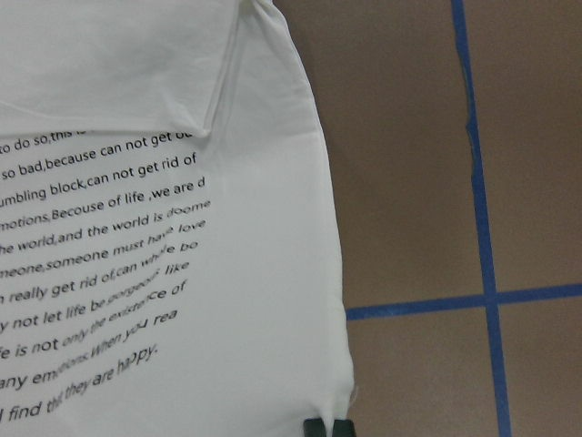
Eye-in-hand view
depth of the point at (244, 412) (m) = 0.220
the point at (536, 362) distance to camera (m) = 0.344
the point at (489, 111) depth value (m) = 0.343
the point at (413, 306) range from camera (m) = 0.350
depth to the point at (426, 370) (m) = 0.350
